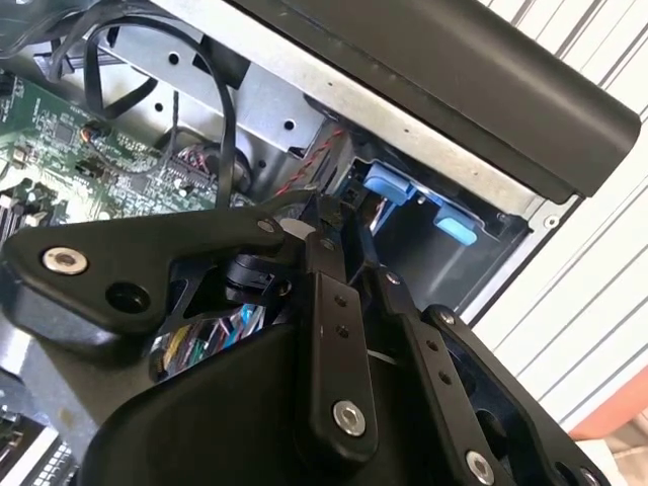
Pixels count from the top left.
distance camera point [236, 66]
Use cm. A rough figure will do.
The distance from the camera to point [236, 66] is 19 cm.
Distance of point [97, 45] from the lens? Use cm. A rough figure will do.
From where the picture was taken, point [97, 45] is about 18 cm away.
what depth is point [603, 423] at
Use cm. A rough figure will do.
The depth of point [603, 423] is 50 cm.
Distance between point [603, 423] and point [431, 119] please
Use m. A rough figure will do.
The estimated distance from point [431, 119] to point [603, 423] is 0.56 m.
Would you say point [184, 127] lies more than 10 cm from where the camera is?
yes
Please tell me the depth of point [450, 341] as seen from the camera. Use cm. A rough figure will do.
The depth of point [450, 341] is 11 cm.
